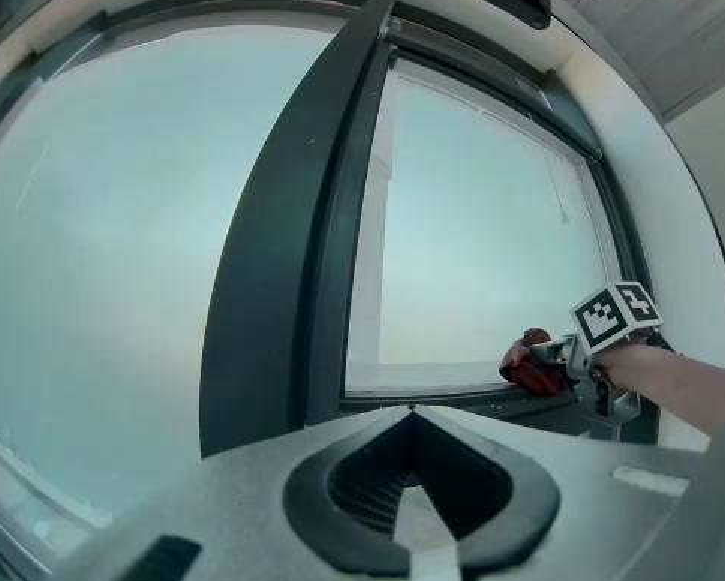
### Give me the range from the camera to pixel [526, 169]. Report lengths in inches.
19 inches

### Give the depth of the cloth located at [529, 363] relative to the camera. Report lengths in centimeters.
28 centimeters

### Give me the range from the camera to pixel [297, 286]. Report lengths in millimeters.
197 millimeters

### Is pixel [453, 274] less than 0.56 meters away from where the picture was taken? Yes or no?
Yes

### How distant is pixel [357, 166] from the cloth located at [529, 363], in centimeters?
38 centimeters

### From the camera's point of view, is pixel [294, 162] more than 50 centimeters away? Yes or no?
No

